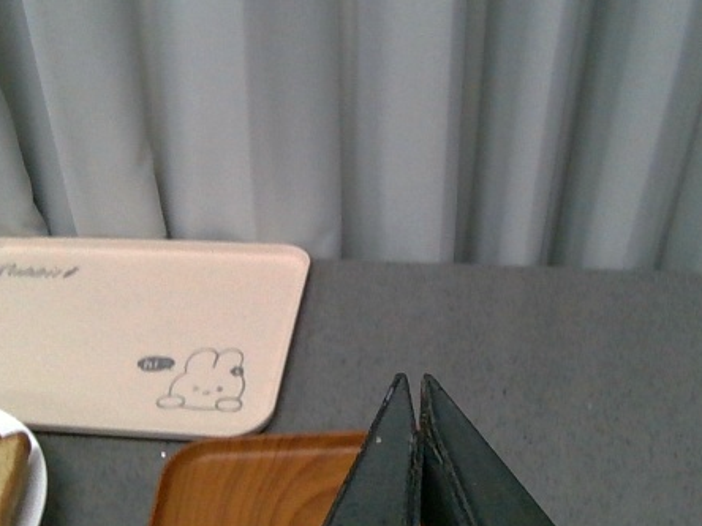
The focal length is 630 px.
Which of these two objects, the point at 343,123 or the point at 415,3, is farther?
the point at 343,123

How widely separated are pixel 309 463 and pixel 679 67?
0.468 meters

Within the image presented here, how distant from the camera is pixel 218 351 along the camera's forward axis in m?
0.546

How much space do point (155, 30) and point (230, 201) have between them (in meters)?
0.176

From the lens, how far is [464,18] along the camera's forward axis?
21.41 inches

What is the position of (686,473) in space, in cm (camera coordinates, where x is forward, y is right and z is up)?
(43.9, 23.3, -14.6)

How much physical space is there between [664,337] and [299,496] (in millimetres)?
360

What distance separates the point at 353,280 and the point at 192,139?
21.4 centimetres

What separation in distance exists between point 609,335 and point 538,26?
0.285 meters

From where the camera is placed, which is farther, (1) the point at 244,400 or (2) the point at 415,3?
(2) the point at 415,3

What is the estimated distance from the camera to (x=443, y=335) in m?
0.571

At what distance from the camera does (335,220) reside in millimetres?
659

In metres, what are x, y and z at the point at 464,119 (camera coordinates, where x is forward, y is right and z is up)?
(0.599, 0.108, 0.137)

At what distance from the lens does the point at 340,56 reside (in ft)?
1.892

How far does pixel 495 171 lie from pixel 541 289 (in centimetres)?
12.8

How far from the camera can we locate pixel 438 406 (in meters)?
0.091

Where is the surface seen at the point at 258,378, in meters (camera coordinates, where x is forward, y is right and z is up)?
(0.516, -0.076, -0.094)

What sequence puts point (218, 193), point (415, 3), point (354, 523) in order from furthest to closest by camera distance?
point (218, 193)
point (415, 3)
point (354, 523)

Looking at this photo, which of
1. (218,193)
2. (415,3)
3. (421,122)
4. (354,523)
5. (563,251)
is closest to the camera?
(354,523)

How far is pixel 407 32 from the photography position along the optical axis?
1.806 ft

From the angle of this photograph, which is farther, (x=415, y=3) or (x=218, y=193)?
(x=218, y=193)

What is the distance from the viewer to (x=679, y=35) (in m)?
0.546

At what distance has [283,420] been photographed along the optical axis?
1.584 ft
